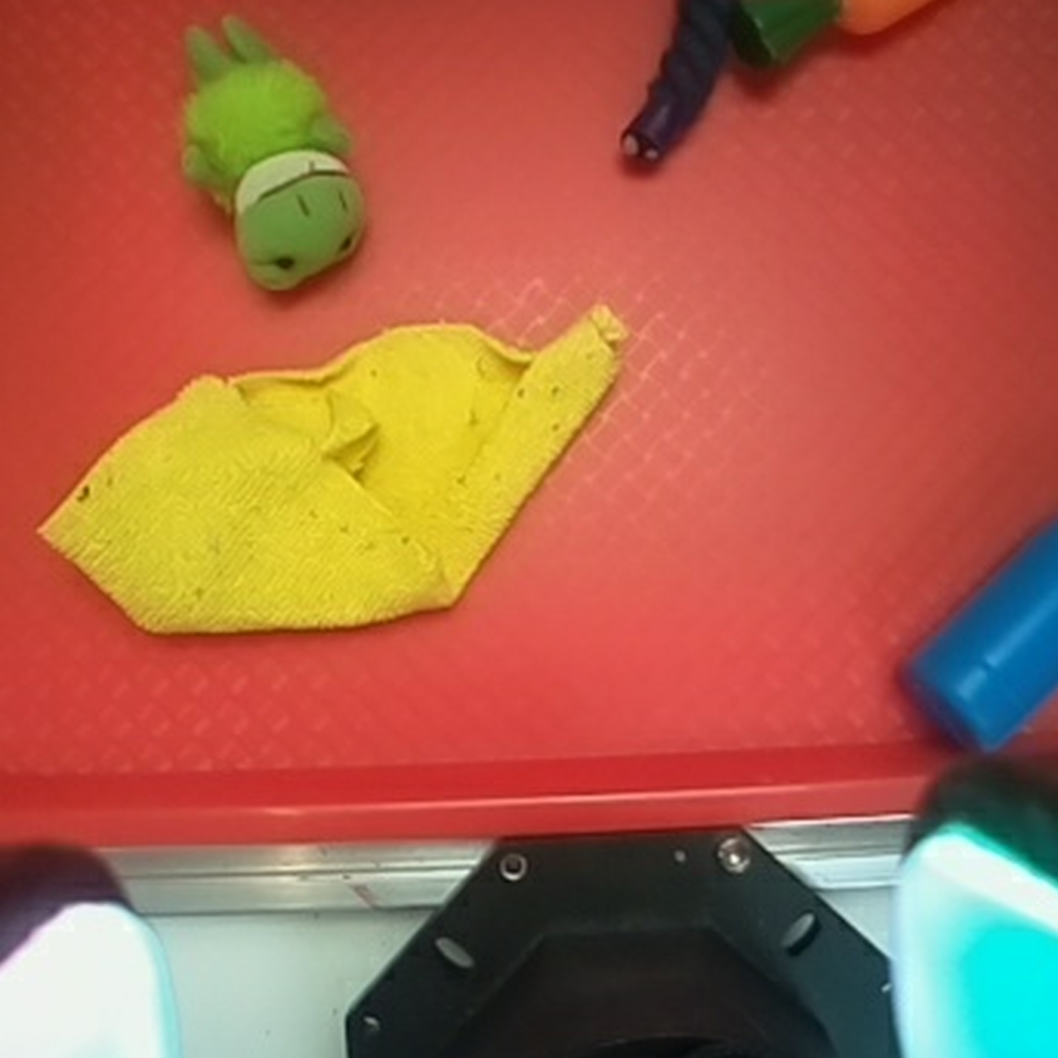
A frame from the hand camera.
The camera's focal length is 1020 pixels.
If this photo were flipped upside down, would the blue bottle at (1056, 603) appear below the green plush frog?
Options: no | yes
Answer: no
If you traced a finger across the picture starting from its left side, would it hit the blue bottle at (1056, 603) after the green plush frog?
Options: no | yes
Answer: yes
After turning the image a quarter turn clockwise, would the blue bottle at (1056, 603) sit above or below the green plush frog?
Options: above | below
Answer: below
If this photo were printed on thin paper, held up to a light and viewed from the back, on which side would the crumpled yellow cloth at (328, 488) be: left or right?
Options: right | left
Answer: right
